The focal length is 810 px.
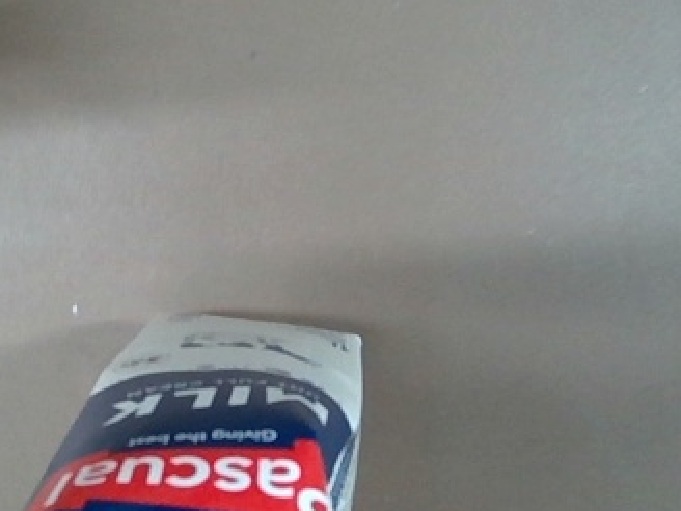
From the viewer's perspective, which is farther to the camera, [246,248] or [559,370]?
[559,370]

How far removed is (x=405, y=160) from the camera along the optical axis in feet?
1.116

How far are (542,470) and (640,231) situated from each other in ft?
0.353

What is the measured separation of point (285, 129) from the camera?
33.2cm

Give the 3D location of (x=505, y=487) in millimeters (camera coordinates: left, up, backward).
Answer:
(-70, -100, -351)

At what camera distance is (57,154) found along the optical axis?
31.8cm

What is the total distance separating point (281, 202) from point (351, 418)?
0.147 m

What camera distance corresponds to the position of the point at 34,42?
31.6 centimetres

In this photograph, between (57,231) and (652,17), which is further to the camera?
(652,17)

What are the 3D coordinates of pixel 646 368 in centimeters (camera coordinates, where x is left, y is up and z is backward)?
(-12.8, -4.9, -35.8)

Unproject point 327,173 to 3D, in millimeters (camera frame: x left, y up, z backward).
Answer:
(7, 33, -335)

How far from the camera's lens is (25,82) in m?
0.316

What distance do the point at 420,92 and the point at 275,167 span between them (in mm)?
66

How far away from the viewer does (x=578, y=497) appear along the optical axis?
356 mm

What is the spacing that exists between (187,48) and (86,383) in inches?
5.60

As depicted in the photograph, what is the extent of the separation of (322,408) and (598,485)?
0.742ft

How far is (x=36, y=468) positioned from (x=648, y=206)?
10.95 inches

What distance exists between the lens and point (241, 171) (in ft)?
1.083

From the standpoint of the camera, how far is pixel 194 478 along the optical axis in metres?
0.126

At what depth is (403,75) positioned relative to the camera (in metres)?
0.339
